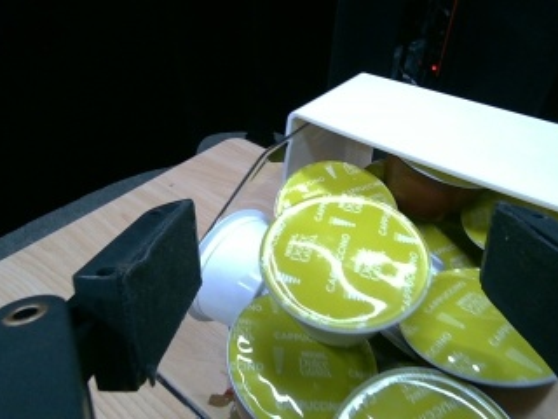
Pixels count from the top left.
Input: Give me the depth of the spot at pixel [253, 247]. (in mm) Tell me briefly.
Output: About 145 mm from the camera.
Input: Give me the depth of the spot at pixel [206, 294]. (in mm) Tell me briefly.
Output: About 144 mm from the camera.
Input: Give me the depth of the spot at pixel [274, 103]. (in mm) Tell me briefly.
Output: About 1318 mm from the camera.
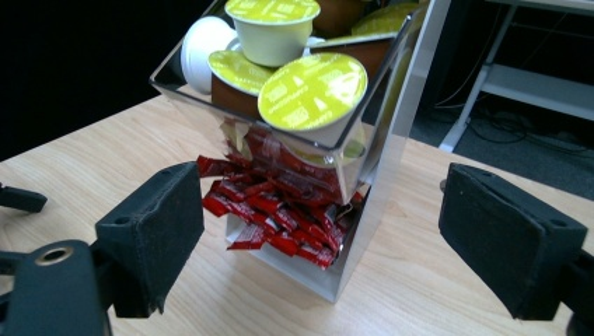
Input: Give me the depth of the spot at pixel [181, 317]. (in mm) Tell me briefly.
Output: About 272 mm from the camera.
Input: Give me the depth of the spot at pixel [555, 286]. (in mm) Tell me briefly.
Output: About 66 mm from the camera.
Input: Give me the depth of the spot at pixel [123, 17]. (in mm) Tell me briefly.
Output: About 1201 mm from the camera.
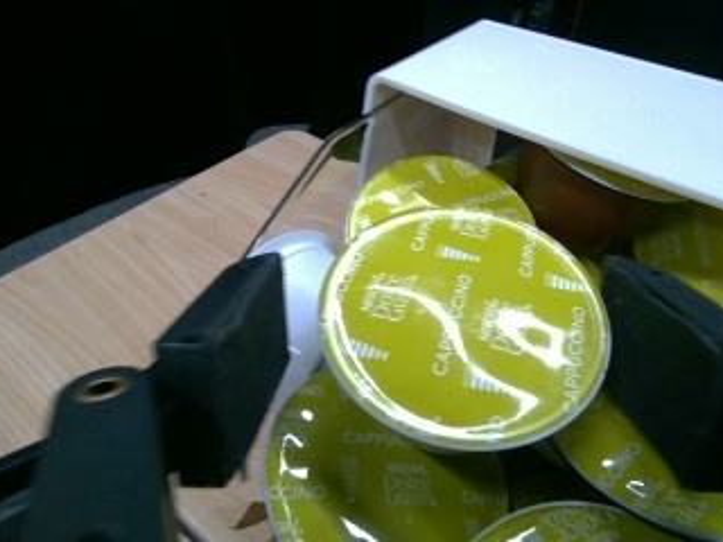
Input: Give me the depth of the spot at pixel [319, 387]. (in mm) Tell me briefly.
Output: About 98 mm from the camera.
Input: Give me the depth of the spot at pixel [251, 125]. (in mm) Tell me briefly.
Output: About 1522 mm from the camera.
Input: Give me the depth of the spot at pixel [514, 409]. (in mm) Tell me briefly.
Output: About 75 mm from the camera.
